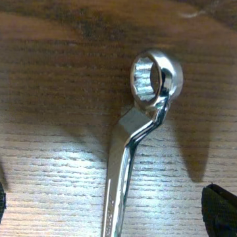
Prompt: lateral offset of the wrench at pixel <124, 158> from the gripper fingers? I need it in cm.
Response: right by 0.9

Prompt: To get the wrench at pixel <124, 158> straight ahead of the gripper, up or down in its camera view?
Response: up

